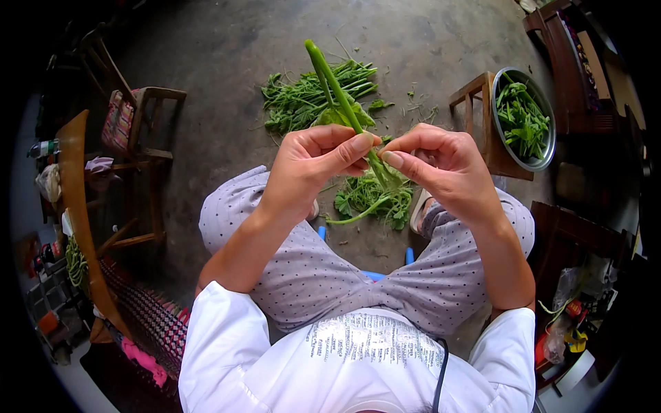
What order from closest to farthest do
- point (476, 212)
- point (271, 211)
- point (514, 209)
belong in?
1. point (476, 212)
2. point (271, 211)
3. point (514, 209)

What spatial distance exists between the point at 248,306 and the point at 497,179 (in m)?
0.862

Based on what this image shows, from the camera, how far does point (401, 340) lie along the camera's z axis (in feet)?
0.765

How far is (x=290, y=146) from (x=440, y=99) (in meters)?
0.719

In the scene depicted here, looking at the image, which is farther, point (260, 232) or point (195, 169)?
point (195, 169)

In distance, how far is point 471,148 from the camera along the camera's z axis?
0.475ft

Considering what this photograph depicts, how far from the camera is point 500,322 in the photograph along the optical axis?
8.05 inches

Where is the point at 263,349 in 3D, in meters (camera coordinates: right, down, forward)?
(-0.090, 0.183, 0.217)

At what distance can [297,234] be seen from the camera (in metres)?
0.426

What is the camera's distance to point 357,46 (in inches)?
24.00

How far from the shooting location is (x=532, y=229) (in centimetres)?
22.6

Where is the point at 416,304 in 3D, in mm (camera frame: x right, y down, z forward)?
(171, 199, 379)

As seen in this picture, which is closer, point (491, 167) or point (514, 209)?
point (514, 209)

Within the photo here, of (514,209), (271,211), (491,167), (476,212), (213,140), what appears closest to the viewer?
(476,212)

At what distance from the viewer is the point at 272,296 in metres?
0.352

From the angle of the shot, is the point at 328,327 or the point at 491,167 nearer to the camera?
the point at 328,327

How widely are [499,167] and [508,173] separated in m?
0.041

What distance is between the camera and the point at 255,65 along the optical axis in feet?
2.135

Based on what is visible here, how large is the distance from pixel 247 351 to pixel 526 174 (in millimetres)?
707

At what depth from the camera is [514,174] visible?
40.3cm

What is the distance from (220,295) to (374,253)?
2.089 feet

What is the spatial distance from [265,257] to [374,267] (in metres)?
0.626

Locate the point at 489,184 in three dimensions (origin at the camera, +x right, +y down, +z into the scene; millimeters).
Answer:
(134, -19, 145)
